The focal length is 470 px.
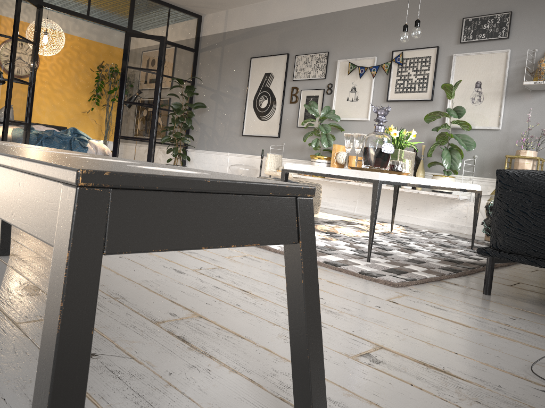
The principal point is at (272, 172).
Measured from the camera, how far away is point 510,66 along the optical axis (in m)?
4.70

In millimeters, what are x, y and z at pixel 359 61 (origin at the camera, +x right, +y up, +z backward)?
(1100, 1393, -5952)

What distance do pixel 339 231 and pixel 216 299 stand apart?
7.12 feet

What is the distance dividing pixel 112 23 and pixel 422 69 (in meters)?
4.74

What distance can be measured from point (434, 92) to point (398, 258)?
3.00m

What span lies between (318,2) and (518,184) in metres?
5.12

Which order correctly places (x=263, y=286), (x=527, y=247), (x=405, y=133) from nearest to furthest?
(x=263, y=286), (x=527, y=247), (x=405, y=133)

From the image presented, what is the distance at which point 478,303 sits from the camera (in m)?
1.98

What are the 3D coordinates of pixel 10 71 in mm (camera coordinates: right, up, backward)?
(-3304, 1268, -5935)

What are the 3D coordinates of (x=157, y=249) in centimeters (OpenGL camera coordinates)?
(-14, -9, -56)

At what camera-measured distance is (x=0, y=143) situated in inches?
54.5

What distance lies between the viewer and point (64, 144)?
7.50m

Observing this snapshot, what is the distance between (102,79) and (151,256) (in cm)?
857

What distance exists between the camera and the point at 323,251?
2756mm

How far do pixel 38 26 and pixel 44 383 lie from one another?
7081mm

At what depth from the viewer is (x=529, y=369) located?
4.28 feet

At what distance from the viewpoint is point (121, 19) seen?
24.2 feet

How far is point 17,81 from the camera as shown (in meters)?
6.14

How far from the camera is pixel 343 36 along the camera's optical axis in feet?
20.3

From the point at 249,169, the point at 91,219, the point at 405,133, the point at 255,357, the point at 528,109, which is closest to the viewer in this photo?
the point at 91,219

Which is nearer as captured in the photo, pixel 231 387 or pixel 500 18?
pixel 231 387

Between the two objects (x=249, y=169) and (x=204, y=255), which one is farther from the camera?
(x=249, y=169)

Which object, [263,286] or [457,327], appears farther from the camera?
[263,286]
